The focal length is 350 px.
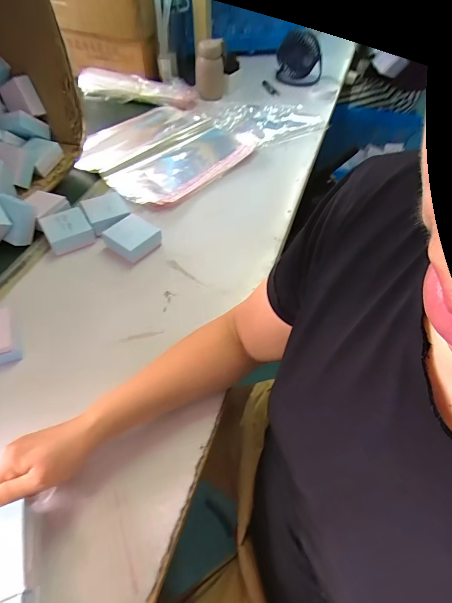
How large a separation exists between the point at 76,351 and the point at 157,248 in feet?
0.760

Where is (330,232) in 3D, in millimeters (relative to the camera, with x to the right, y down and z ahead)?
(83, -55, 277)

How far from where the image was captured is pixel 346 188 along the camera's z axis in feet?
0.907

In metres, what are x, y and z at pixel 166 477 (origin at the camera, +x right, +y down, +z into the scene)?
(-0.070, 0.206, 0.406)

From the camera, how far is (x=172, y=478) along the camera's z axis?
16.01 inches

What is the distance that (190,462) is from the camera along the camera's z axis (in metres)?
0.419

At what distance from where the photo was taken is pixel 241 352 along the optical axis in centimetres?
43.3

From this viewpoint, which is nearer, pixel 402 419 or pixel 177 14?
pixel 402 419

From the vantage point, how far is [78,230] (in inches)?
24.04

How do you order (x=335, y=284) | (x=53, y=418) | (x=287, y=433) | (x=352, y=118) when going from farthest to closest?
(x=352, y=118)
(x=53, y=418)
(x=287, y=433)
(x=335, y=284)

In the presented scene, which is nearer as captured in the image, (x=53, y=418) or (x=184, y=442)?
(x=184, y=442)

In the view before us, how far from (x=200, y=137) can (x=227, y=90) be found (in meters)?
0.295

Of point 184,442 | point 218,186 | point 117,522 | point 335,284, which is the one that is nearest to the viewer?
point 335,284

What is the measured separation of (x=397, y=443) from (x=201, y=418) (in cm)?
28.1

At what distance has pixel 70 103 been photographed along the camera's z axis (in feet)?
2.516

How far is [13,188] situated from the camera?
2.311 ft

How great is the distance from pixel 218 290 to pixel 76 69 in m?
1.083

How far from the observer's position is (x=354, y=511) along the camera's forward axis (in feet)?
0.761

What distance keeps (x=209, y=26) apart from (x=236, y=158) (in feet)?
1.780

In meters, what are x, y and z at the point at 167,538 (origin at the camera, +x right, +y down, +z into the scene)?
(-0.063, 0.257, 0.375)

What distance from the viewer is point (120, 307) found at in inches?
21.99

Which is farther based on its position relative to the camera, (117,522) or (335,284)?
(117,522)

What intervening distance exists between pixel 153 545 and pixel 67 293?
0.374m
